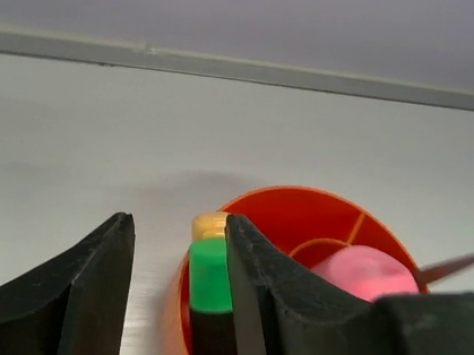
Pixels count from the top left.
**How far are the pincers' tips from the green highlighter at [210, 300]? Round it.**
0.08 metres.

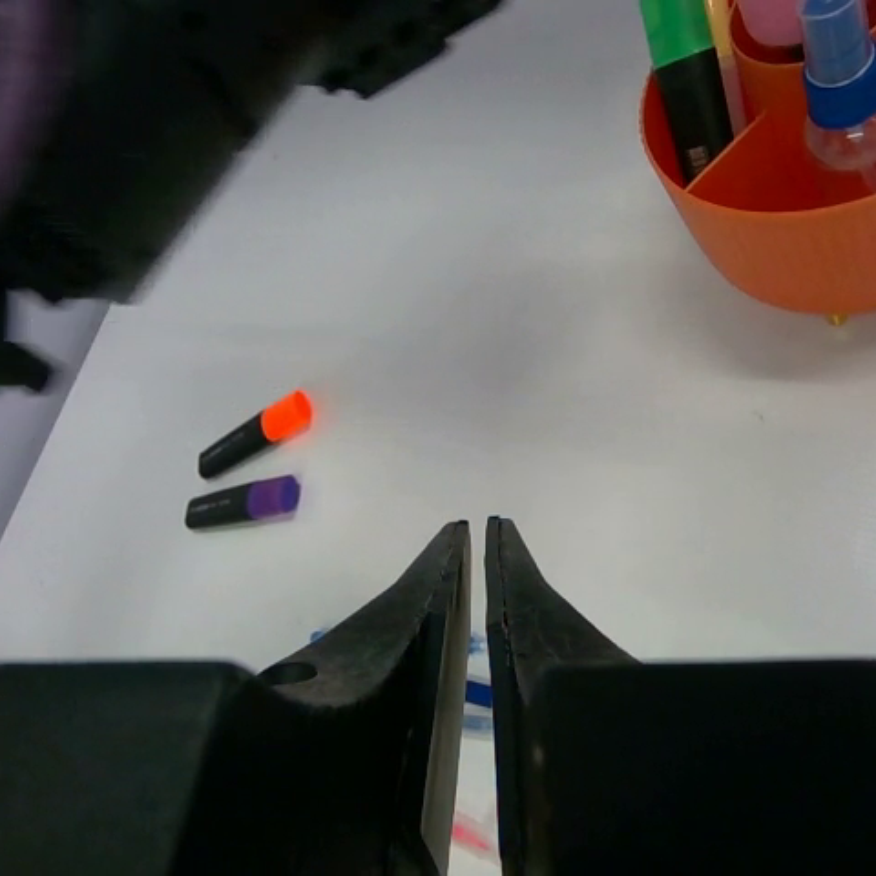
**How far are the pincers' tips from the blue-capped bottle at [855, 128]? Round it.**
0.20 metres.

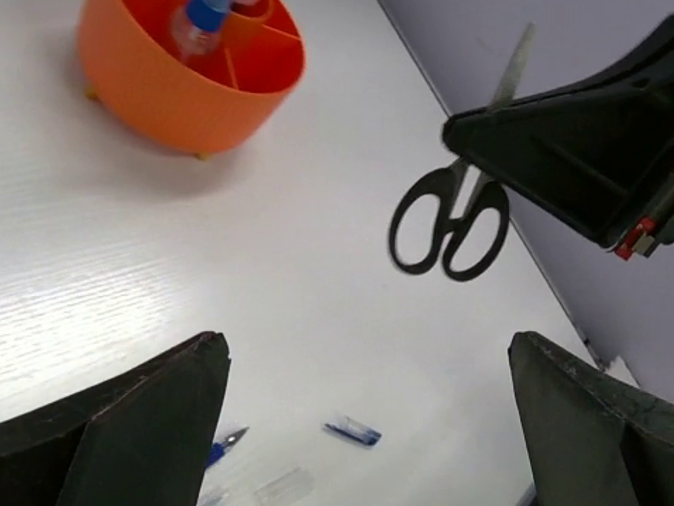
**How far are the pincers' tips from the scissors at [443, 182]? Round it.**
0.11 metres.

